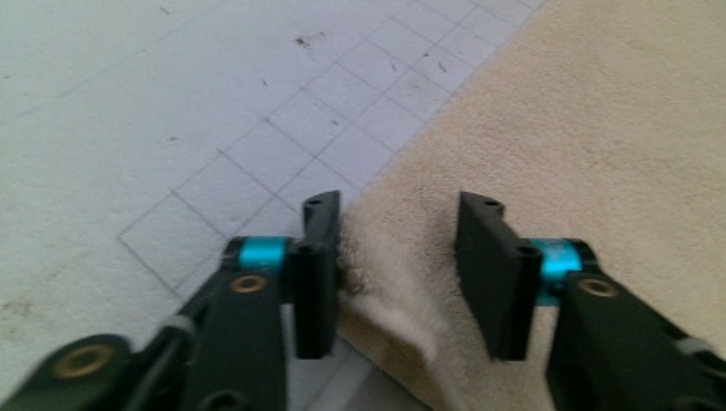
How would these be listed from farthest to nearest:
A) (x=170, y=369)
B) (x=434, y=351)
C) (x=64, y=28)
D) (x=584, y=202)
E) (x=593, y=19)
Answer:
(x=593, y=19)
(x=64, y=28)
(x=584, y=202)
(x=434, y=351)
(x=170, y=369)

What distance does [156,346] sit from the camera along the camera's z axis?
5.9 centimetres

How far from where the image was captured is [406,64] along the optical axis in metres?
0.153

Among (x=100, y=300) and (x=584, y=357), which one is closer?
(x=584, y=357)

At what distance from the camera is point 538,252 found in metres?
0.071

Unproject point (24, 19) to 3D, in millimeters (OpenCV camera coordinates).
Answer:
(-128, -70, 140)

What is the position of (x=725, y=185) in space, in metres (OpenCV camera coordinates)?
(0.127, -0.007, 0.130)

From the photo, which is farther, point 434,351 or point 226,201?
point 226,201

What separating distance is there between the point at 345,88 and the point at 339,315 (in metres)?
0.091

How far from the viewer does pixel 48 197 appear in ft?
0.358

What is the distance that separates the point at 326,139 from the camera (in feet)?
0.428

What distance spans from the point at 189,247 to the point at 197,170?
0.087 ft

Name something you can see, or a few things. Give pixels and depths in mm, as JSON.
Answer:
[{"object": "towel", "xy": [581, 129], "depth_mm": 137}]

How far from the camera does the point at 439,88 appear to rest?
0.149 m

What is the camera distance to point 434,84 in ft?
0.489

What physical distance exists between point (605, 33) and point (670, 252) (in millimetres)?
116

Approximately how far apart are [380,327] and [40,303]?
0.088m

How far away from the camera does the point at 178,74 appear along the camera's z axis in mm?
136
